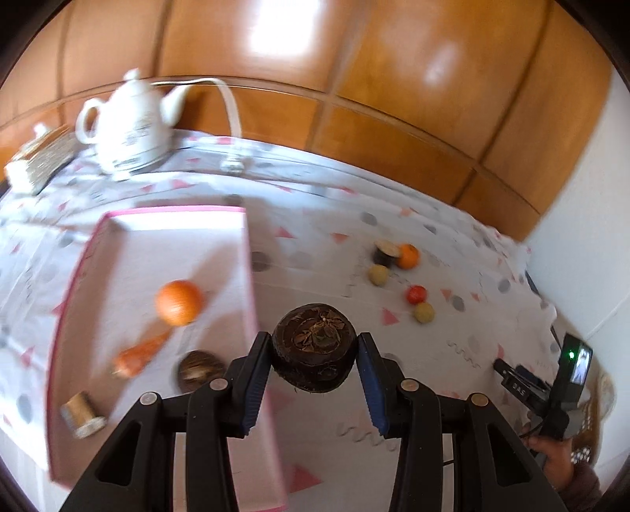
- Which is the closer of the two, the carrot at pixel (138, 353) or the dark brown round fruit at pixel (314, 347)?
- the dark brown round fruit
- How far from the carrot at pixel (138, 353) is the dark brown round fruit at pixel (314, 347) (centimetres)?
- 14.7 cm
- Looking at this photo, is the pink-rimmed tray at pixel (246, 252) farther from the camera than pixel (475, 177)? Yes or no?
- no
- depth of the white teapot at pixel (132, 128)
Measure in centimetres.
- 25.4 cm
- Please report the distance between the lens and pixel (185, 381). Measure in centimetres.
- 14.1 cm
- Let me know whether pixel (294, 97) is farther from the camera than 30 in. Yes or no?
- no
